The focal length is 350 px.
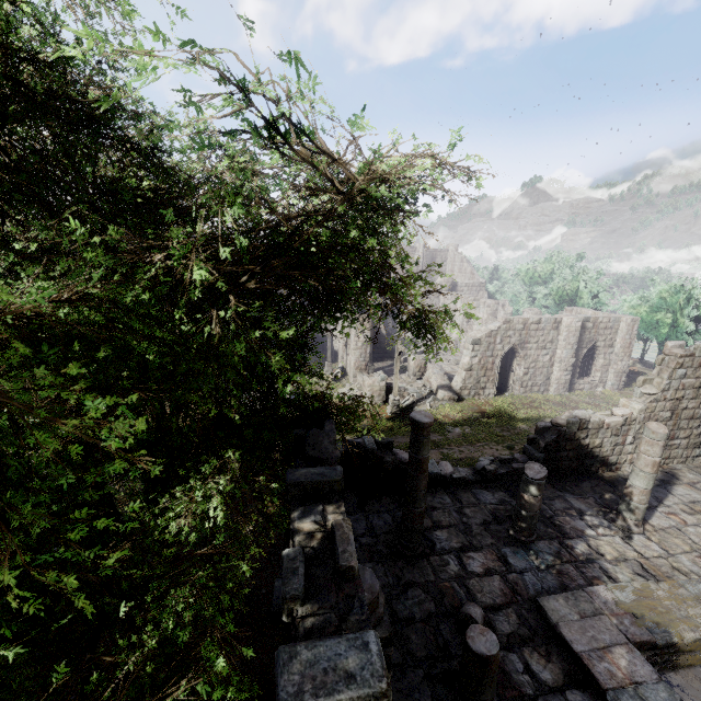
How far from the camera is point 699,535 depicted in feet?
34.3

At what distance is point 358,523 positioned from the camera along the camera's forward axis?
1048 cm

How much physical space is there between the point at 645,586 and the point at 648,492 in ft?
9.31

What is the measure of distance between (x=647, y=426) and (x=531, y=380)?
16850mm

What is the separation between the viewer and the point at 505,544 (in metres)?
9.92

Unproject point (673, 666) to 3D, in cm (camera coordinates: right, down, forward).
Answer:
(669, 655, 727)

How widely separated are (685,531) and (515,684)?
803cm

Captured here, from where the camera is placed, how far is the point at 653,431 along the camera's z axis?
973 cm

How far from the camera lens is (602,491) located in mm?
12312

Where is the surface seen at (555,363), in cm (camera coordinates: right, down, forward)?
(1512, 93, 2581)

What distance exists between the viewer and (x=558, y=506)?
11477mm

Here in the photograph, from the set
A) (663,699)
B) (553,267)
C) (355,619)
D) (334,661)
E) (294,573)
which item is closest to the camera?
(334,661)

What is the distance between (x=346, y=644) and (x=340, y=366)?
29.7 meters

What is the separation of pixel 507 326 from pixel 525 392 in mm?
5493

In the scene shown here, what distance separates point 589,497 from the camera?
12.0m

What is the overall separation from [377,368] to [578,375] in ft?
54.5

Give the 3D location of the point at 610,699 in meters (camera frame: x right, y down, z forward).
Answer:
(4.59, 6.15, 6.18)

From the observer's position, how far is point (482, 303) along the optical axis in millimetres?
34750

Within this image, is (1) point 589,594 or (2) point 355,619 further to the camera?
(1) point 589,594

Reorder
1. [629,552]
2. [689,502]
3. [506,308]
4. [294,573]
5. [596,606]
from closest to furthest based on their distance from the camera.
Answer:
[294,573], [596,606], [629,552], [689,502], [506,308]

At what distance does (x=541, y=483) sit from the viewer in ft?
31.4

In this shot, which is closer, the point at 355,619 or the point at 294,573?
the point at 355,619

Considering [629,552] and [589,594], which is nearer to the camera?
[589,594]
